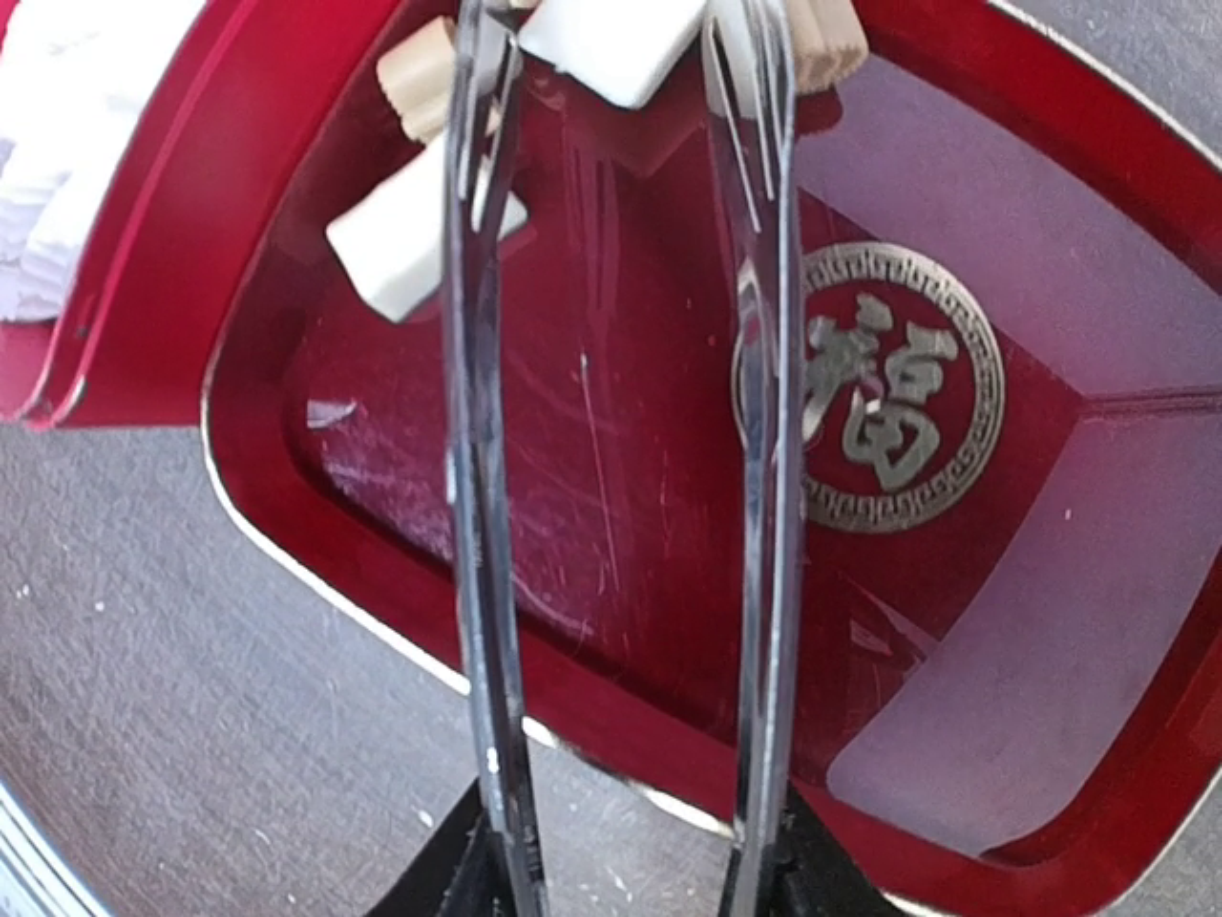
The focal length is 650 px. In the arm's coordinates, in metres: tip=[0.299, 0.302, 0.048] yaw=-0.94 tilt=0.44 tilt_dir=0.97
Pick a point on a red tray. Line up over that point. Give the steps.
Red tray: at (1007, 744)
Where the gripper would land: (647, 743)
Gap right in the picture ≈ 0.079 m
Gap up in the picture ≈ -0.011 m
Picture right, in the arm's axes = (cos(yaw), sin(yaw)) = (cos(-0.94), sin(-0.94)) = (0.590, -0.808)
Picture up, in the arm's axes = (-sin(yaw), cos(yaw)) = (0.808, 0.590)
Move = gap right · picture right + gap up · picture up = 0.079 · (0.590, -0.808) + (-0.011) · (0.808, 0.590) = (0.038, -0.070) m
Target = tip + move = (0.299, 0.302) + (0.038, -0.070) = (0.337, 0.232) m
Length of the move = √(0.038² + (-0.070)²) = 0.080 m
Lined up already (within 0.02 m)? 0.080 ≥ 0.02, so no
